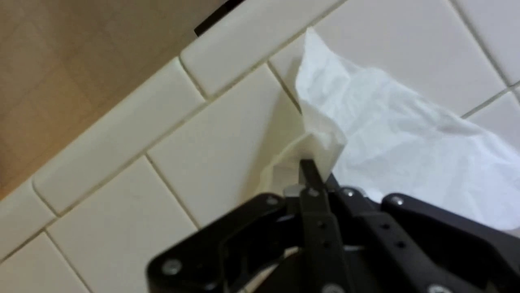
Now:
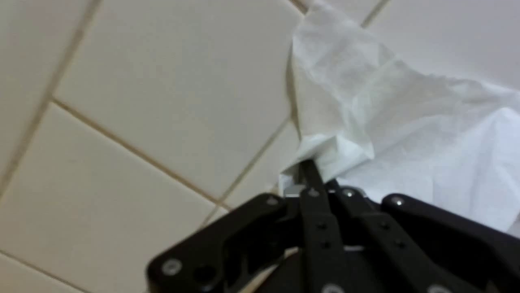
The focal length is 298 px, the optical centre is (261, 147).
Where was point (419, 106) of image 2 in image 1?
hidden
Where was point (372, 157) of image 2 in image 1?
hidden
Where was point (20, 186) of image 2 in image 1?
[95, 203]
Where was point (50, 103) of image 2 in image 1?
[143, 156]
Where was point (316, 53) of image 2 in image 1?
hidden
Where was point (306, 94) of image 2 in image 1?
hidden
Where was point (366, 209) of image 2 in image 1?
on the gripper
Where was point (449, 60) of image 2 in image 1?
hidden
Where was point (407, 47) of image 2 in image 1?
hidden
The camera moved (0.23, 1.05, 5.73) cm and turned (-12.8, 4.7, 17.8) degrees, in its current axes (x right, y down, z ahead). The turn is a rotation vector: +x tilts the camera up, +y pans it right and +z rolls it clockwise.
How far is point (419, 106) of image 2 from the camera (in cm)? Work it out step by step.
Match in image 1: hidden, so can't triangulate
Depth ≈ 15.6 cm
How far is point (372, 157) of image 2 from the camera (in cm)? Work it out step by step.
Match in image 1: hidden, so can't triangulate
Depth ≈ 16.4 cm
